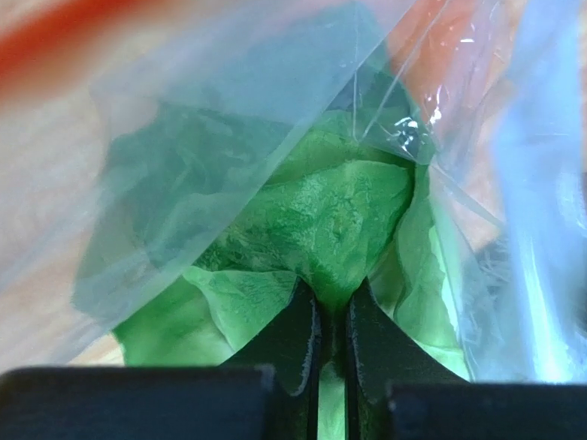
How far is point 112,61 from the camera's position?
0.239 metres

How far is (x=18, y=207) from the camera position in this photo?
0.251 meters

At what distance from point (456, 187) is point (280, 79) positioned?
13.5 cm

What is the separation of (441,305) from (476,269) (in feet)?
0.740

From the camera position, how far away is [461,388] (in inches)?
1.29

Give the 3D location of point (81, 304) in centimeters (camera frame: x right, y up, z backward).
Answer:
(-11.3, -4.6, -27.4)

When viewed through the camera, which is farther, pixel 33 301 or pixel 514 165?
pixel 514 165

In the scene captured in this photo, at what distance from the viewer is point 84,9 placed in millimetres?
229

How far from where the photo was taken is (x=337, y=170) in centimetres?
12.0

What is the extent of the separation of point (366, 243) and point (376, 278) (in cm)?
1.2

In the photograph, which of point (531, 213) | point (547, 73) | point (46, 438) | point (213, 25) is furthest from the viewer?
point (531, 213)

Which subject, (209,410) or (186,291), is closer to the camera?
(209,410)

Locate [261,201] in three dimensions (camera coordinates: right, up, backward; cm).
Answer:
(-0.8, 0.5, -12.1)

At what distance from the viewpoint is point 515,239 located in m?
0.333

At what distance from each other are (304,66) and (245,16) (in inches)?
1.52

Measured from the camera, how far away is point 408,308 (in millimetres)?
127

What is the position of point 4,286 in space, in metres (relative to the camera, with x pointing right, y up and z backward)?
(-0.147, -0.034, -0.262)

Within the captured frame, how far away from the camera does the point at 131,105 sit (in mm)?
247

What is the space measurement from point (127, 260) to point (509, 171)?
9.67 inches

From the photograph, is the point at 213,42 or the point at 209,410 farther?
the point at 213,42

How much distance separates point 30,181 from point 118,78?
0.066 m

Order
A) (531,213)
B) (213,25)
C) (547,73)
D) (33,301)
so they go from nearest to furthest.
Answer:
(213,25), (33,301), (547,73), (531,213)

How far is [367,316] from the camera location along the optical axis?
10.4cm
